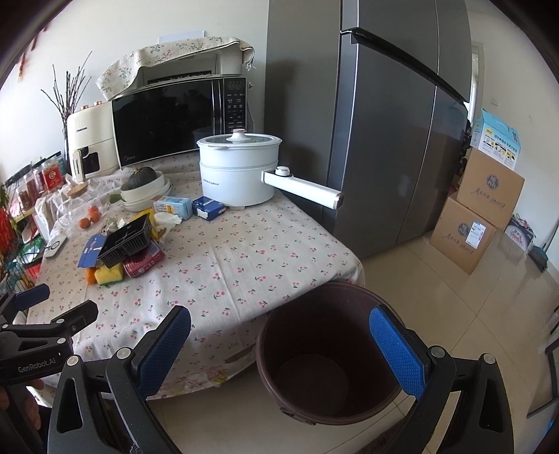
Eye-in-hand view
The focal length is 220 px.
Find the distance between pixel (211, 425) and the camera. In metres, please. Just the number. 0.375
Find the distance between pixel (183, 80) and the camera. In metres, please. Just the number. 0.464
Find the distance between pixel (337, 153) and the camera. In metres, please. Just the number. 0.530
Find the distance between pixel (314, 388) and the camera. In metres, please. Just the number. 0.468
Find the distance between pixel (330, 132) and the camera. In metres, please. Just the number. 0.527
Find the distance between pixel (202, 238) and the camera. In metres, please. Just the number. 0.447
